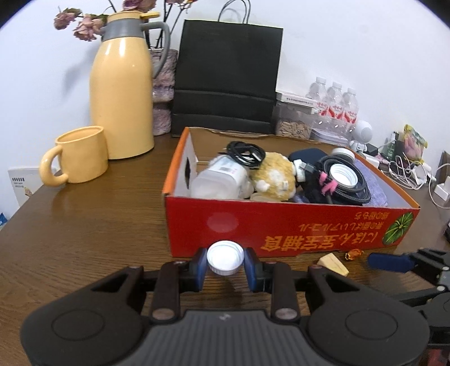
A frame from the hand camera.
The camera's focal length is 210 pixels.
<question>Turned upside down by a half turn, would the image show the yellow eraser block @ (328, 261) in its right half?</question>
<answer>No.</answer>
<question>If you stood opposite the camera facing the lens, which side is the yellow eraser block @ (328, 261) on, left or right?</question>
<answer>Left.</answer>
